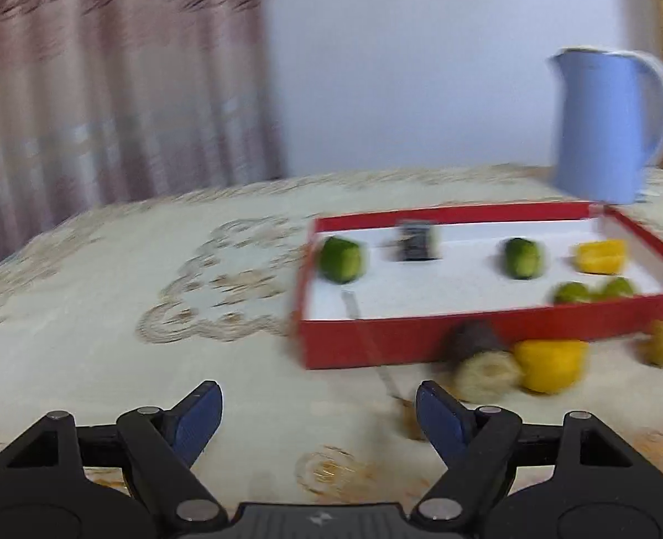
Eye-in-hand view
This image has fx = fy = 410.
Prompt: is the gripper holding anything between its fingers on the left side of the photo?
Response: no, there's nothing held by the fingers on the left.

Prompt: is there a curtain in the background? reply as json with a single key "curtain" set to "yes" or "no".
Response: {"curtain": "yes"}

Prompt: What's the distance between point 231,396 and the spot seen at 481,364? Give it in metres. Return JSON.
Response: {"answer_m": 0.138}

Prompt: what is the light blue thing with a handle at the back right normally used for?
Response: holding and pouring liquids

Prompt: Where along the depth axis is the yellow fruit seen at 551,364, counting from the camera? Give it in metres. Return JSON.
Response: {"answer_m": 0.194}

Prompt: Out of the blue kettle seen at 606,126 and the spot seen at 481,364, which is closer in? Return JSON.
Response: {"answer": "spot seen at 481,364"}

